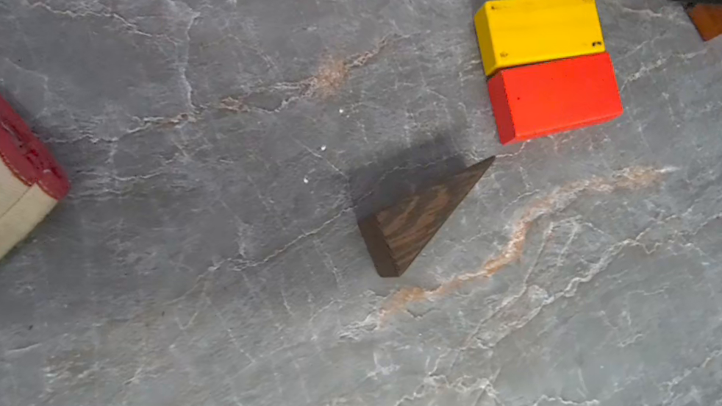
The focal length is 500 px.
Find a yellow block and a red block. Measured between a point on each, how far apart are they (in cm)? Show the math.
Yellow block: pixel (529, 29), depth ≈ 23.2 cm
Red block: pixel (564, 94), depth ≈ 23.3 cm
Offset across the image ≈ 3.3 cm
Depth offset = 23.3 - 23.2 = 0.1 cm
Distance = sqrt(offset across the image^2 + depth offset^2) = sqrt(3.3^2 + 0.1^2) = 3.3 cm
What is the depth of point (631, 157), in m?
0.255
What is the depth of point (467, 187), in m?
0.200
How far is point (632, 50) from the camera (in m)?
0.261
